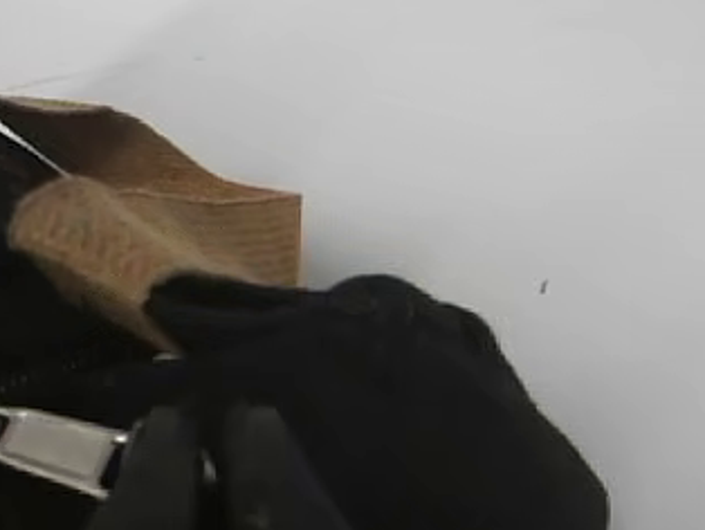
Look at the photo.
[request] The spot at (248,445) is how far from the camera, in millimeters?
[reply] 108 mm.
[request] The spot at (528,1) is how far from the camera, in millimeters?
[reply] 357 mm.
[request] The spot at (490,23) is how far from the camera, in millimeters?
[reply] 356 mm.
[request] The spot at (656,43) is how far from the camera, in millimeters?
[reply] 344 mm.
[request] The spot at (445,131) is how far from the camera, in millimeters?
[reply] 344 mm.
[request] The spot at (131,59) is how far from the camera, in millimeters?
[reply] 374 mm.
